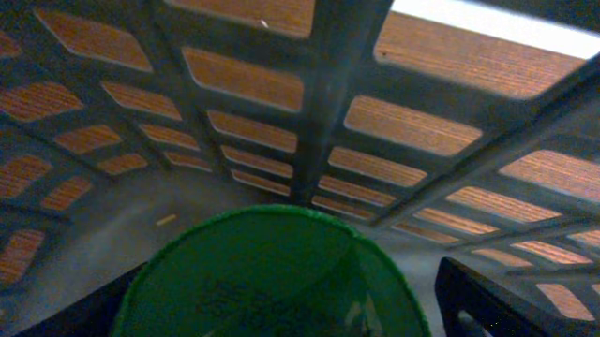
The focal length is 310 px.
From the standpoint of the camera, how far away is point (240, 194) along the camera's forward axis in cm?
14.8

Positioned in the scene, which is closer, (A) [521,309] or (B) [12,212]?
(A) [521,309]

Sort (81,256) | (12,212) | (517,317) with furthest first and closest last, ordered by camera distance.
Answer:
(81,256)
(12,212)
(517,317)

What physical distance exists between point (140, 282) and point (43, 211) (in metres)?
0.088

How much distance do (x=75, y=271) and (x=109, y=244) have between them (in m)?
0.017

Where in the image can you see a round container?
[272, 271]

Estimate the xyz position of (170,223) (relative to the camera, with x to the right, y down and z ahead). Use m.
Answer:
(-0.064, 0.026, 0.147)

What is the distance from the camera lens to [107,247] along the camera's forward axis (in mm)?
141

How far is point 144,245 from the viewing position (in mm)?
144

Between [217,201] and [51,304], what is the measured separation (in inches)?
3.25

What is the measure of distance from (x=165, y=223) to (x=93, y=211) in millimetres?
32

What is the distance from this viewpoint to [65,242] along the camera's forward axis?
134mm

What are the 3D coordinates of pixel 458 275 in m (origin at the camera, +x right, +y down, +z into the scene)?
(0.043, 0.029, 0.083)

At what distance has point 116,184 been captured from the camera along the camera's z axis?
14.3 centimetres

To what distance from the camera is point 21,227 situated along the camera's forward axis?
0.117 m

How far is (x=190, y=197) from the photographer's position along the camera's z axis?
0.150 m

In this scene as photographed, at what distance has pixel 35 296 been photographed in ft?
0.417
